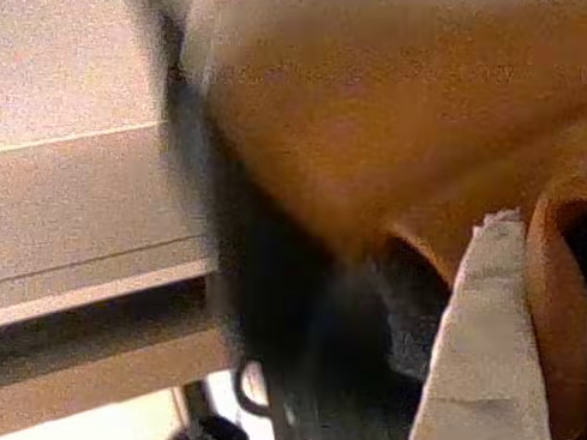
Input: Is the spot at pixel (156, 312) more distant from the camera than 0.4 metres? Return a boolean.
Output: True
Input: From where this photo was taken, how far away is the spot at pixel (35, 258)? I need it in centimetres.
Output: 55.3 centimetres.
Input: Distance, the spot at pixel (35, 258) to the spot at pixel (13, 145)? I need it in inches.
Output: 2.9 inches.
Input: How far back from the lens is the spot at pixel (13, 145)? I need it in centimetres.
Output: 56.3 centimetres.
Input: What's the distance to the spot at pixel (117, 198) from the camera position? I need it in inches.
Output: 22.2 inches.
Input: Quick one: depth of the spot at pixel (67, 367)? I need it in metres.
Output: 0.686 metres.
